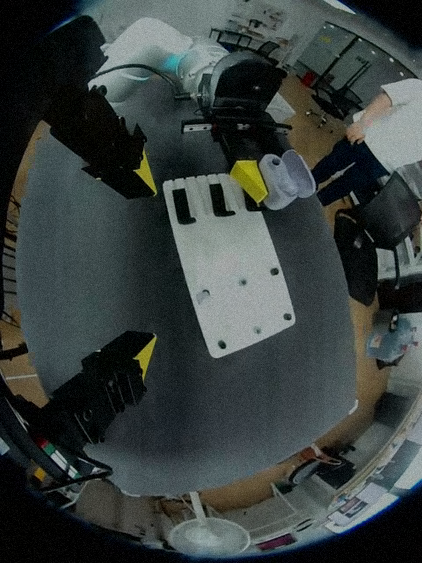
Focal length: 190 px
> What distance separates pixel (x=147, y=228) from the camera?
0.272 m
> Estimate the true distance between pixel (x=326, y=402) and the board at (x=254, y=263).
0.384 m
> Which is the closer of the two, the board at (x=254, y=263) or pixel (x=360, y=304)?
The board at (x=254, y=263)
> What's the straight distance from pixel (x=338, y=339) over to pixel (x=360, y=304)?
1.474 m
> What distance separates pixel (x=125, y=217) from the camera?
0.266 m
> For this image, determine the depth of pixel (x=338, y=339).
0.332 m
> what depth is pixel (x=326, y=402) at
0.305 m
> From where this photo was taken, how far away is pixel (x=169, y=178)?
0.294 m
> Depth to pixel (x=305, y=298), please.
0.322 m
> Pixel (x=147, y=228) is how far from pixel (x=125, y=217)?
0.043 m
